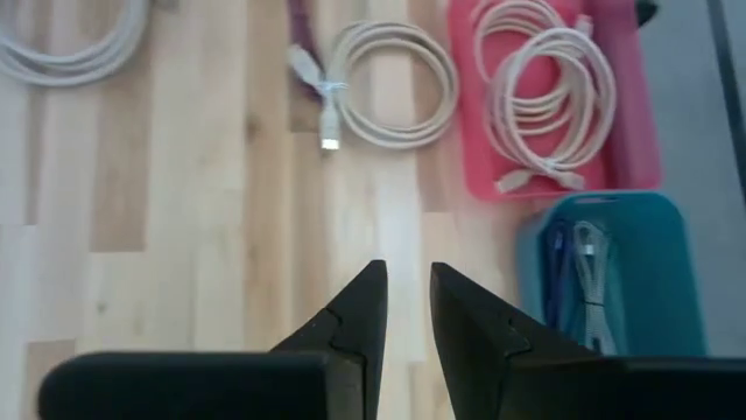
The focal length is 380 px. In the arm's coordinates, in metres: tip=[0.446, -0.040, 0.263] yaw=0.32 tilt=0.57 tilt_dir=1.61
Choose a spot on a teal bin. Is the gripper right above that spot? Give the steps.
Teal bin: at (606, 280)
Spot straight below the gripper: (337, 282)
Offset right in the picture ≈ 0.289 m
Offset up in the picture ≈ 0.001 m
Picture right, in the arm's axes = (cos(yaw), sin(yaw)) = (cos(0.32), sin(0.32)) = (0.949, 0.315)
Picture up, in the arm's axes = (-sin(yaw), cos(yaw)) = (-0.315, 0.949)
Move = offset right * picture right + offset up * picture up = 0.289 * (0.949, 0.315) + 0.001 * (-0.315, 0.949) = (0.274, 0.092) m
Target = tip + move = (0.446, -0.040) + (0.274, 0.092) = (0.720, 0.052) m
Length of the move = sqrt(0.274^2 + 0.092^2) = 0.289 m
Lined up (within 0.02 m)? 0.289 >= 0.02, so no
